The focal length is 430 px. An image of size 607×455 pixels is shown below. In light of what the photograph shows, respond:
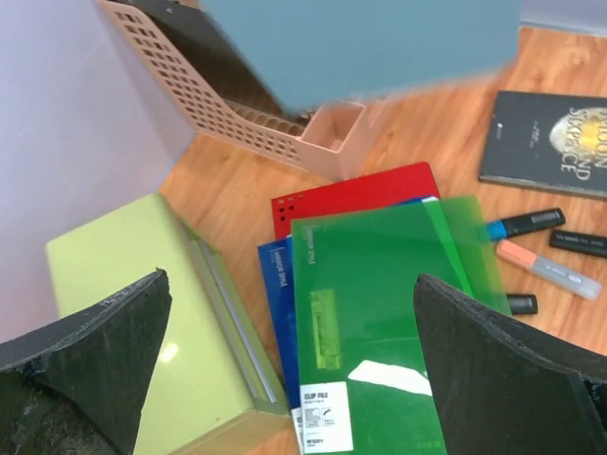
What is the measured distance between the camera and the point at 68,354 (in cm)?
8.0

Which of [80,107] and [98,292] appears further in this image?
[80,107]

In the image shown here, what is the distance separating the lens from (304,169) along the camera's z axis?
2.212 ft

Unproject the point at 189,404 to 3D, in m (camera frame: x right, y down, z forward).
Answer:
(-0.101, 0.156, 0.372)

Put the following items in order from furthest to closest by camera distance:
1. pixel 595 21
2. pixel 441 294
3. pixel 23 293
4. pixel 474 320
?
pixel 595 21
pixel 23 293
pixel 441 294
pixel 474 320

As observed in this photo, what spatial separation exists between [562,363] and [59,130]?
0.64m

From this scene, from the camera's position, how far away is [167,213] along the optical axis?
49.2 cm

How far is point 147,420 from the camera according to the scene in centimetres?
36.8

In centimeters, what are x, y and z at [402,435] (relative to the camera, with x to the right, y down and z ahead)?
(10.5, 22.2, 45.1)

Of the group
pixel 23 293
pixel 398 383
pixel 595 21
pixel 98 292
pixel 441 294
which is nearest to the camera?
pixel 441 294

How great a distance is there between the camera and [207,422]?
1.186ft

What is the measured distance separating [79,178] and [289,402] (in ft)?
1.43

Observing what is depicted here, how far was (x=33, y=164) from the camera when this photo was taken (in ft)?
1.81

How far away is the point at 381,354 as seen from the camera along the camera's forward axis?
491 mm

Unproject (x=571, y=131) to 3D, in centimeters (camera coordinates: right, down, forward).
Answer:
(35.8, -12.8, 57.2)

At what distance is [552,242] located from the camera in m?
0.53

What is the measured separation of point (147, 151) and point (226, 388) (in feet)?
1.54

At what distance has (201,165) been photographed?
0.74 m

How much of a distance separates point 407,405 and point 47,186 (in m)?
0.54

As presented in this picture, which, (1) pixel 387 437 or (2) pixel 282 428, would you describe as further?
(2) pixel 282 428

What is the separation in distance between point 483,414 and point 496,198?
1.757ft

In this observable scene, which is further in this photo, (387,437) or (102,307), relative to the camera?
(387,437)

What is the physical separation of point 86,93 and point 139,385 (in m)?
0.57
